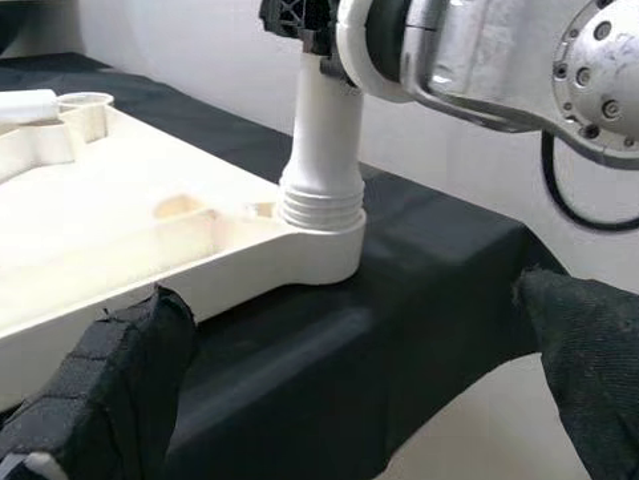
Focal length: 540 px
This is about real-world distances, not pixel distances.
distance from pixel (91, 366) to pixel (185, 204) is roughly 277 millimetres
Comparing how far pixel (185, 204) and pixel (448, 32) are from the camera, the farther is pixel (185, 204).
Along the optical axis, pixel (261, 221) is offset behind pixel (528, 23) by 130 millimetres.
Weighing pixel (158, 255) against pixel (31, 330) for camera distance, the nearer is pixel (31, 330).
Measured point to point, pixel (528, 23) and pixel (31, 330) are 215 millimetres apart.
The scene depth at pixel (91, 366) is 72 millimetres.
